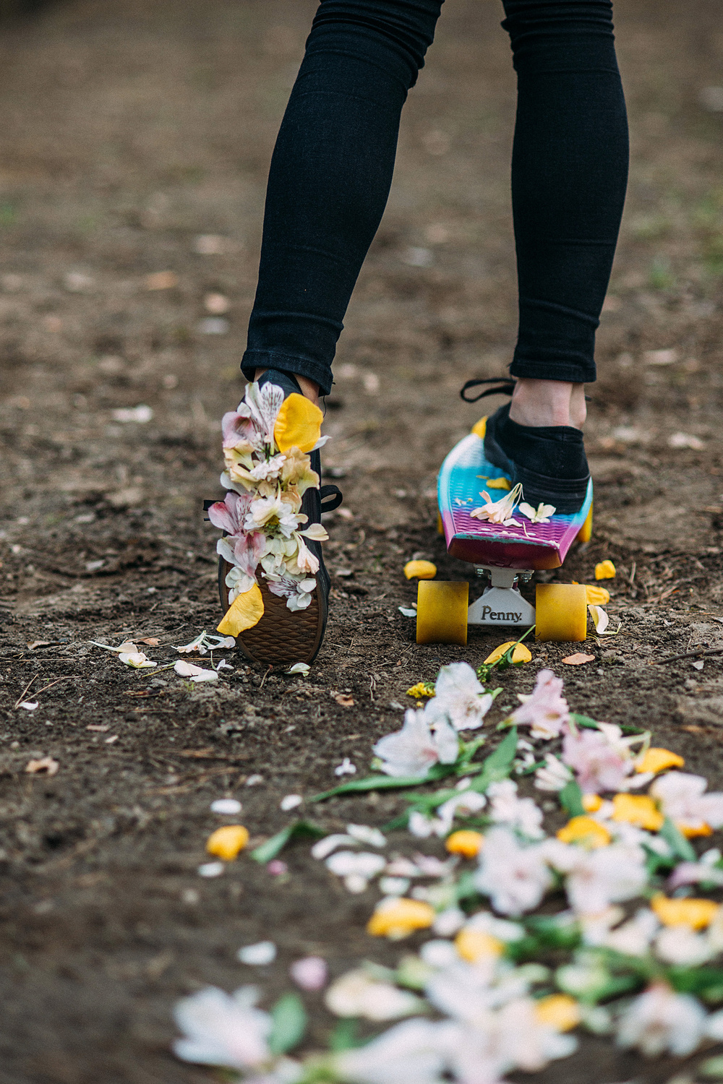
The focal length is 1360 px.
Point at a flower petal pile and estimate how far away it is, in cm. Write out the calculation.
Location: (267, 503)
Endpoints: (251, 626), (273, 384)
Span in pixels = sqrt((273 - 251)^2 + (626 - 384)^2) = 243 px
Physical span: about 20.9 cm
Distance = focal length * physical span / span in pixels = 1360 * 20.9 / 243 = 117.0 cm
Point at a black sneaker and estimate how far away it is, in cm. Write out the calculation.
Location: (277, 616)
Endpoints: (281, 665), (292, 373)
Span in pixels = sqrt((292 - 281)^2 + (665 - 373)^2) = 292 px
Physical span: about 25.9 cm
Distance = focal length * physical span / span in pixels = 1360 * 25.9 / 292 = 120.6 cm
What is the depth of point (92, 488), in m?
1.695
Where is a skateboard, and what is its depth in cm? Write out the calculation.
Location: (501, 557)
Endpoints: (462, 440), (542, 639)
Span in pixels = sqrt((542 - 462)^2 + (639 - 440)^2) = 214 px
Physical span: about 20.1 cm
Distance = focal length * physical span / span in pixels = 1360 * 20.1 / 214 = 127.7 cm
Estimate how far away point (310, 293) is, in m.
1.160
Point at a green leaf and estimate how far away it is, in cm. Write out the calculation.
Location: (386, 783)
Endpoints: (309, 799), (454, 770)
Span in pixels = sqrt((454 - 309)^2 + (799 - 770)^2) = 148 px
Physical span: about 11.5 cm
Distance = focal length * physical span / span in pixels = 1360 * 11.5 / 148 = 105.7 cm
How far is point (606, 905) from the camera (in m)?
0.934
